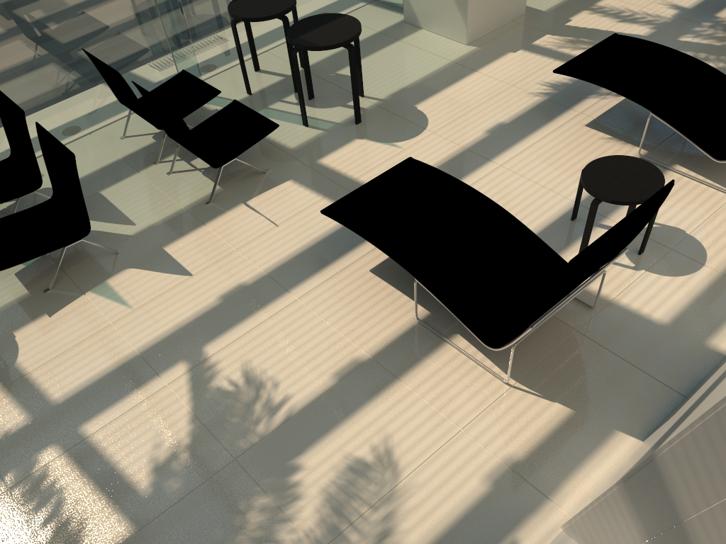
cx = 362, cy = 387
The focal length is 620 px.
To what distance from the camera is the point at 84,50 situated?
5.50 meters

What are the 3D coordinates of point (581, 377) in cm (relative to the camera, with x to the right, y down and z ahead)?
(139, -6, 394)

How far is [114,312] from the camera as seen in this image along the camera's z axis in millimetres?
4678

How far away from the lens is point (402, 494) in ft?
11.6

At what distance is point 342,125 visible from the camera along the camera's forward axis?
602 centimetres

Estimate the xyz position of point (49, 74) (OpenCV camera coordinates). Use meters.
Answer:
(-2.93, -2.93, 5.79)

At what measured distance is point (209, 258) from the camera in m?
4.97

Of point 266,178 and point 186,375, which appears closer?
point 186,375

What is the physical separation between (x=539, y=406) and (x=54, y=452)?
10.1 feet

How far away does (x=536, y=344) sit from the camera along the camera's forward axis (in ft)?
13.6

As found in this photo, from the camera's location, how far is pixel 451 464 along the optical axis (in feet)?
11.9

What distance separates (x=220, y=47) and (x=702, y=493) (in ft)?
21.9

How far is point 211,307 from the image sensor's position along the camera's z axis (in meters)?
4.62

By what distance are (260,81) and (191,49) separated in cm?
86

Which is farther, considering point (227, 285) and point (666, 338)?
point (227, 285)

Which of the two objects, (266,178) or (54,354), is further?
(266,178)

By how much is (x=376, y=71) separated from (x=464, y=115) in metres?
1.32

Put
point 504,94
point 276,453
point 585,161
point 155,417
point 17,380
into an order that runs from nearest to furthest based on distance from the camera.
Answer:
1. point 276,453
2. point 155,417
3. point 17,380
4. point 585,161
5. point 504,94

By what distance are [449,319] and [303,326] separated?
3.40ft

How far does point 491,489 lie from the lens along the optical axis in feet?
11.5

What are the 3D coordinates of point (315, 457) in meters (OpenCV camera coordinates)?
(-0.29, 0.43, 3.74)

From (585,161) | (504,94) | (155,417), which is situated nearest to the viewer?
(155,417)

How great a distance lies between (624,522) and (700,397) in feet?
2.24
